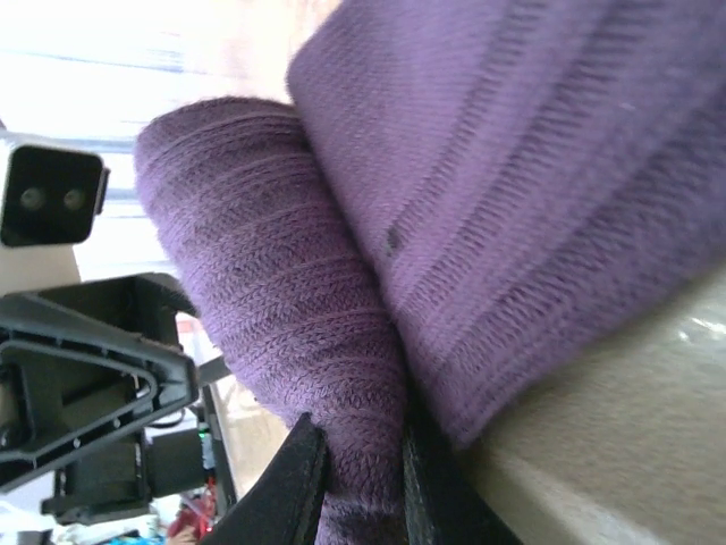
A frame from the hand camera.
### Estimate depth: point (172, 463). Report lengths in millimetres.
~456 millimetres

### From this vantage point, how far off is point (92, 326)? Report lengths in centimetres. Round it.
~15 centimetres

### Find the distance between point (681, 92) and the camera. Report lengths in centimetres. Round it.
~5 centimetres

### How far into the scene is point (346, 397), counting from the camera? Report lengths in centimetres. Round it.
~8 centimetres

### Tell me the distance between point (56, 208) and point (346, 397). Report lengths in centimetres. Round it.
~17 centimetres

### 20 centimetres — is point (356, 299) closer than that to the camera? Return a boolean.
true

